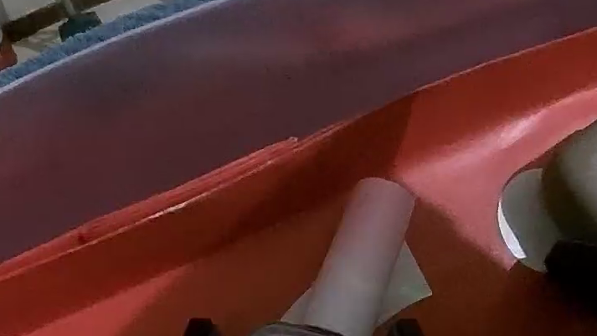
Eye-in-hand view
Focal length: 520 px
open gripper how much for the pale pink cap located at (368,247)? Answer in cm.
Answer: 1.6 cm
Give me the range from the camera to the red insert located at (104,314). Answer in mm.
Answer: 128 mm
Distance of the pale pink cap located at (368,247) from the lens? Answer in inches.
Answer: 4.7 in
